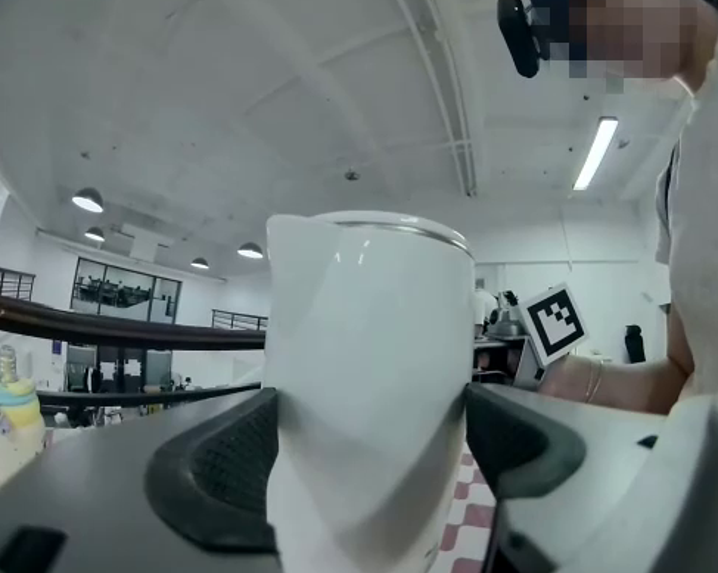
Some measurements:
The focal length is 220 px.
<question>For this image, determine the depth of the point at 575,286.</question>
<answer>about 2.52 m</answer>
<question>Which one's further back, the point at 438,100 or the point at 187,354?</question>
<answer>the point at 187,354</answer>
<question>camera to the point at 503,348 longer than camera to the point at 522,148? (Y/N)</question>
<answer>N</answer>
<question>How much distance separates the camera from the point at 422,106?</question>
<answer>about 2.14 m</answer>
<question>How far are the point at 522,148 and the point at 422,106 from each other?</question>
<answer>about 1.48 m</answer>
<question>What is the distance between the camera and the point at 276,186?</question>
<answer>about 3.90 m</answer>
